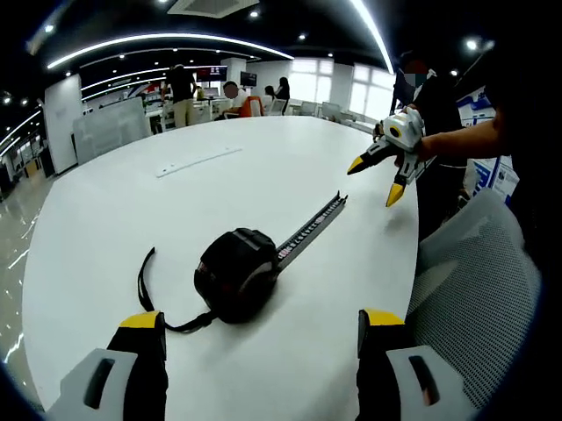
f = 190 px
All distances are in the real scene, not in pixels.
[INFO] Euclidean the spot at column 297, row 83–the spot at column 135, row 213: 642.2 centimeters
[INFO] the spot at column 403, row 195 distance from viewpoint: 43.5 centimeters
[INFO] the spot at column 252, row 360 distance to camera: 14.7 centimeters
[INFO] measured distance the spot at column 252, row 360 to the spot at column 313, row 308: 9.0 centimeters
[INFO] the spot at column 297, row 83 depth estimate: 476.1 centimeters
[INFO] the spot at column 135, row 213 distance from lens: 30.2 centimeters
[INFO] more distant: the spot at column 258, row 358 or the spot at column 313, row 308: the spot at column 313, row 308
